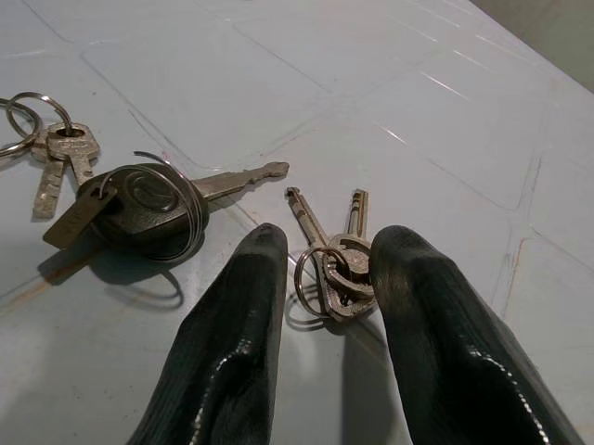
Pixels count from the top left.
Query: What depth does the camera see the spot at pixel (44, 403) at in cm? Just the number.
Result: 8.2
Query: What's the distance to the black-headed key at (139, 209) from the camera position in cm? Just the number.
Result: 10.3
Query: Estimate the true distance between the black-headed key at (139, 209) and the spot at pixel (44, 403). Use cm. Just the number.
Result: 4.9
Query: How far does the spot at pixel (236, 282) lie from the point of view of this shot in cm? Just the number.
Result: 7.4
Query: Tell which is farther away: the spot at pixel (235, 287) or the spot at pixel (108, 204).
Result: spot at pixel (108, 204)
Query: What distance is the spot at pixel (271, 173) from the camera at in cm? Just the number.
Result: 14.8
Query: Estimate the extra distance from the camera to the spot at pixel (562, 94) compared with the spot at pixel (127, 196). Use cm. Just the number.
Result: 20.3
